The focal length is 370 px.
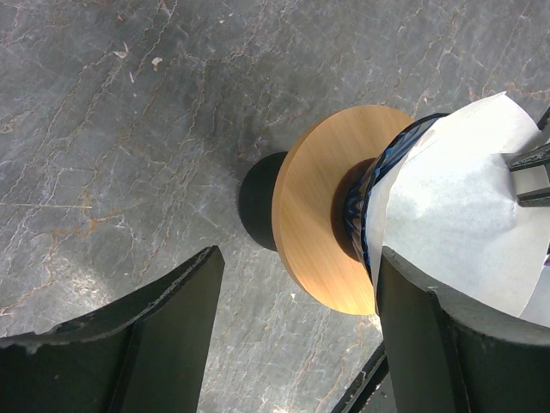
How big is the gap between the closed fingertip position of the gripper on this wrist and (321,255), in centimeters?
5.4

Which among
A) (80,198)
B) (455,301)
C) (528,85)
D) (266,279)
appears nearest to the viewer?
(455,301)

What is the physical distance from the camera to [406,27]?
0.382 m

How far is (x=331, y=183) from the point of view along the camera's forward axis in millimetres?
196

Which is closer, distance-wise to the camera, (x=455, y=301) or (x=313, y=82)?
(x=455, y=301)

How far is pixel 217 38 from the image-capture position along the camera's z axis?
12.26 inches

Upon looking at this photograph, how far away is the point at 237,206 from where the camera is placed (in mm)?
329

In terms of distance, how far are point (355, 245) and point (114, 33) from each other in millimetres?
239

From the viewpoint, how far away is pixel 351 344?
1.266 ft

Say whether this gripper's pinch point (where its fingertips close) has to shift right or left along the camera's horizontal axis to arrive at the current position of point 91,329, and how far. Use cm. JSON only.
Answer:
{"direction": "left", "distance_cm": 4.3}

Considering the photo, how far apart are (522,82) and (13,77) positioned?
540 millimetres

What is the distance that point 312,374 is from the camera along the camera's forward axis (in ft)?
1.217

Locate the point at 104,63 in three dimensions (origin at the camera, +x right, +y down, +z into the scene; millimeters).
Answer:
(-126, -106, 282)

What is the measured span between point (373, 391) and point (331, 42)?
370 millimetres

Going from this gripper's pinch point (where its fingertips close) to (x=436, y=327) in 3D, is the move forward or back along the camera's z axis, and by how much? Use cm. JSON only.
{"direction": "back", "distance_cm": 7.1}

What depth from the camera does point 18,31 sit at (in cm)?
26.2

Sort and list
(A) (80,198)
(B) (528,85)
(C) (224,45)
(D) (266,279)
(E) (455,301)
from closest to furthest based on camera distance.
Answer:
(E) (455,301) → (A) (80,198) → (C) (224,45) → (D) (266,279) → (B) (528,85)

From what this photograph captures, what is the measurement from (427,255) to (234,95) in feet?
0.703

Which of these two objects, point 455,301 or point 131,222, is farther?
point 131,222

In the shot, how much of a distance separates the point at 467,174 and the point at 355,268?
0.078m

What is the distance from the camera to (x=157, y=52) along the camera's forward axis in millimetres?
295

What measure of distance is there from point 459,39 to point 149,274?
0.413 m

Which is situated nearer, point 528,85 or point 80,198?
point 80,198

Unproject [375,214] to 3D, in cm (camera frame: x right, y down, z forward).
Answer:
(3.6, 0.3, 13.0)

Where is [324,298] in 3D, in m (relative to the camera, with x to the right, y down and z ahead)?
(0.028, 0.051, 0.204)

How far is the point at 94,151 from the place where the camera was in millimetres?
285

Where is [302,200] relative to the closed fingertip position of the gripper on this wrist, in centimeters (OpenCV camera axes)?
(0.6, -2.2, 4.3)
